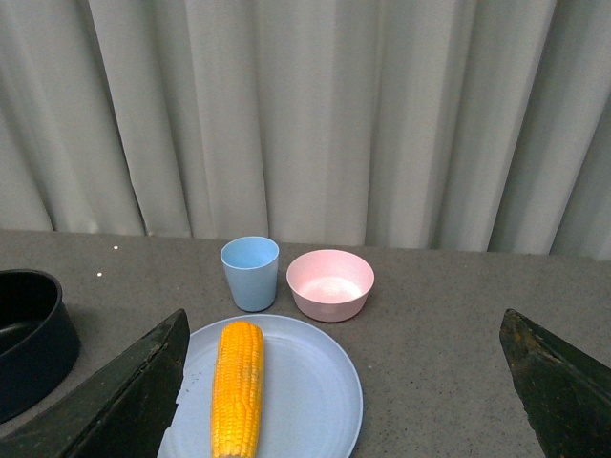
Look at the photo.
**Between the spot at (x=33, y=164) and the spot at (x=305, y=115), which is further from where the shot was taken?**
spot at (x=33, y=164)

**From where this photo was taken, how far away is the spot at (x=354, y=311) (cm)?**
50.2

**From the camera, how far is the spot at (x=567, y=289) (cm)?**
56.2

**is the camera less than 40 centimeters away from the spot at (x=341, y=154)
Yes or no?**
no

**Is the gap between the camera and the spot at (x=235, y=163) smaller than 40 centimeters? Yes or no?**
no

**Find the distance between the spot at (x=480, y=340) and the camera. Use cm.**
47.7

